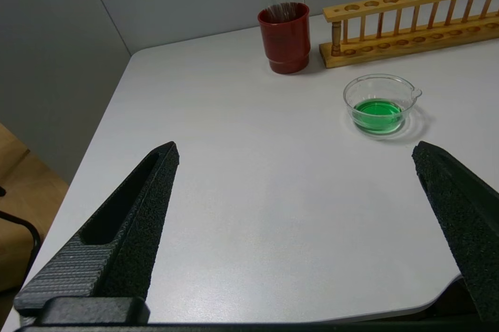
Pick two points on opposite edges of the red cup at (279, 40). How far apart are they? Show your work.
Actual size ≈ 7.3 cm
Edge pixels: (263, 44), (308, 34)
Apparent size = √((308 - 263)² + (44 - 34)²) = 46 px
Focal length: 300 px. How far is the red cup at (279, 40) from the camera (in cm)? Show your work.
Distance = focal length · actual size / apparent size = 300 · 7.3 / 46 = 47.6 cm
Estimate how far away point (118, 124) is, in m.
0.49
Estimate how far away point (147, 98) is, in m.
0.54
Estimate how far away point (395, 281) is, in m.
0.26
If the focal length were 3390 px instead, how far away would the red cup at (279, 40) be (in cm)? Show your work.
Distance = focal length · actual size / apparent size = 3390 · 7.3 / 46 = 538.0 cm
